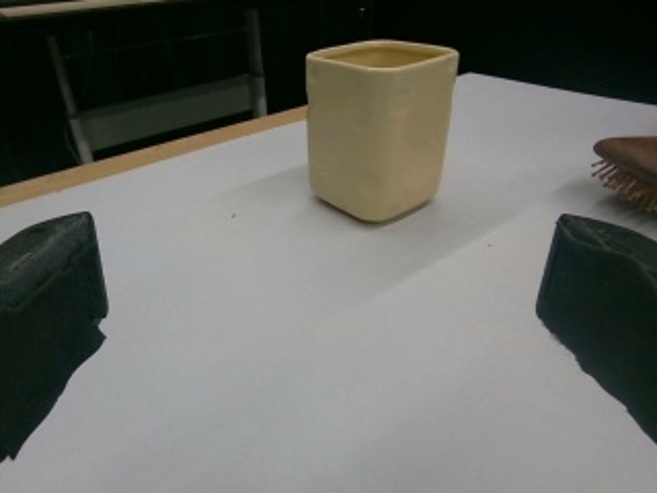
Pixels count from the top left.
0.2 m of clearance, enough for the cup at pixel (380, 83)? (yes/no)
yes
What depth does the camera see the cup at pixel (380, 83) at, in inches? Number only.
10.4
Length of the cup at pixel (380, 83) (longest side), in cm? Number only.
13.6
